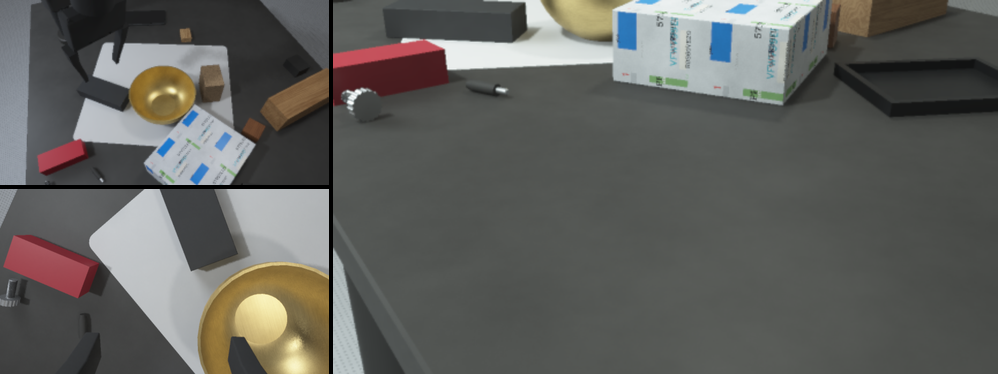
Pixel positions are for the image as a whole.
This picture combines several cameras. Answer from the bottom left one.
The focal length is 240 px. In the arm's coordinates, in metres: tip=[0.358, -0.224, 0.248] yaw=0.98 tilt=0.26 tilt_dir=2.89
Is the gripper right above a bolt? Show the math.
Bolt: at (11, 295)
Spot straight below the gripper: (182, 273)
Error right in the image ≈ -0.216 m
Error up in the image ≈ -0.037 m
Image right, in the arm's axes = (cos(yaw), sin(yaw)) = (cos(0.98), sin(0.98)) = (0.557, 0.830)
Image up, in the arm's axes = (-sin(yaw), cos(yaw)) = (-0.830, 0.557)
Move = error right × image right + error up × image up = -0.216 × (0.557, 0.830) + (-0.037) × (-0.830, 0.557) = (-0.090, -0.200) m
Target = tip + move = (0.358, -0.224) + (-0.090, -0.200) = (0.268, -0.424) m
Distance to move = √((-0.090)² + (-0.200)²) = 0.219 m
Lined up (within 0.02 m)? 0.219 ≥ 0.02, so no
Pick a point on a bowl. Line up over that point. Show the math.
Bowl: at (280, 324)
Spot straight below the gripper: (182, 273)
Error right in the image ≈ 0.124 m
Error up in the image ≈ -0.056 m
Image right, in the arm's axes = (cos(yaw), sin(yaw)) = (cos(0.98), sin(0.98)) = (0.557, 0.830)
Image up, in the arm's axes = (-sin(yaw), cos(yaw)) = (-0.830, 0.557)
Move = error right × image right + error up × image up = 0.124 × (0.557, 0.830) + (-0.056) × (-0.830, 0.557) = (0.116, 0.072) m
Target = tip + move = (0.358, -0.224) + (0.116, 0.072) = (0.474, -0.152) m
Distance to move = √(0.116² + 0.072²) = 0.137 m
Lined up before the move (within 0.02 m)? 0.137 ≥ 0.02, so no
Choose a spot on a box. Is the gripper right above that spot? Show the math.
Box: at (192, 205)
Spot straight below the gripper: (182, 273)
Error right in the image ≈ 0.009 m
Error up in the image ≈ 0.083 m
Image right, in the arm's axes = (cos(yaw), sin(yaw)) = (cos(0.98), sin(0.98)) = (0.557, 0.830)
Image up, in the arm's axes = (-sin(yaw), cos(yaw)) = (-0.830, 0.557)
Move = error right × image right + error up × image up = 0.009 × (0.557, 0.830) + 0.083 × (-0.830, 0.557) = (-0.064, 0.054) m
Target = tip + move = (0.358, -0.224) + (-0.064, 0.054) = (0.294, -0.170) m
Distance to move = √((-0.064)² + 0.054²) = 0.084 m
Lined up (within 0.02 m)? 0.084 ≥ 0.02, so no
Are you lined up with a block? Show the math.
Block: at (51, 265)
Spot straight below the gripper: (182, 273)
Error right in the image ≈ -0.154 m
Error up in the image ≈ 0.007 m
Image right, in the arm's axes = (cos(yaw), sin(yaw)) = (cos(0.98), sin(0.98)) = (0.557, 0.830)
Image up, in the arm's axes = (-sin(yaw), cos(yaw)) = (-0.830, 0.557)
Move = error right × image right + error up × image up = -0.154 × (0.557, 0.830) + 0.007 × (-0.830, 0.557) = (-0.092, -0.124) m
Target = tip + move = (0.358, -0.224) + (-0.092, -0.124) = (0.266, -0.348) m
Distance to move = √((-0.092)² + (-0.124)²) = 0.154 m
Lined up (within 0.02 m)? 0.154 ≥ 0.02, so no
